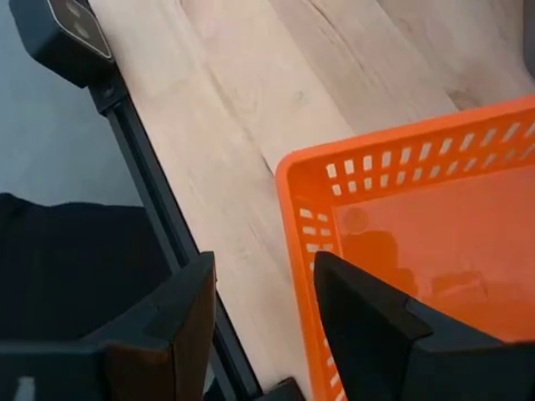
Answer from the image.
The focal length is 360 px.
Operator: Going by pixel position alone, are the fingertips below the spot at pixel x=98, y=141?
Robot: Yes.
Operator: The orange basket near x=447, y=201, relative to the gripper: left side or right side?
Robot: Right.
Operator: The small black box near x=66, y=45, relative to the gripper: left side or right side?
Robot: Left.
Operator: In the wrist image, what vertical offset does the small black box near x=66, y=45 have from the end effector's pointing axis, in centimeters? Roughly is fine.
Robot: Up 7 centimetres.
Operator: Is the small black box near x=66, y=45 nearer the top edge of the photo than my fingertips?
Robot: Yes.
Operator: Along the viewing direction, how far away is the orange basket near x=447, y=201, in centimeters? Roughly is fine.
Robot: Roughly 17 centimetres.
